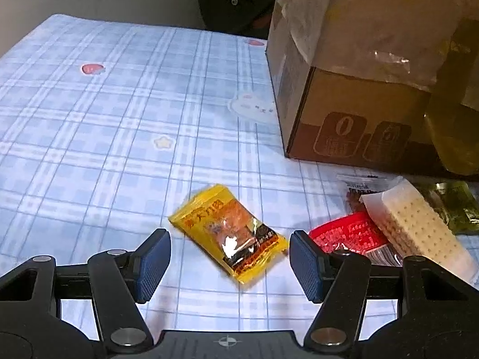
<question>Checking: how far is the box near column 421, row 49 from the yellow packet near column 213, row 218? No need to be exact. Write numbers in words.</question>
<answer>nineteen centimetres</answer>
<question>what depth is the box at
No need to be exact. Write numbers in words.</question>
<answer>twenty-one centimetres</answer>
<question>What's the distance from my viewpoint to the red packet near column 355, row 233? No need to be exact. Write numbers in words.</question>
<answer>twenty-three centimetres</answer>
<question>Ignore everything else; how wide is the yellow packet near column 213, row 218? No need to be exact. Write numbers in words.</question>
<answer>four centimetres</answer>
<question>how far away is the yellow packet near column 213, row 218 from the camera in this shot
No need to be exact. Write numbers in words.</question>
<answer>twenty-two centimetres</answer>
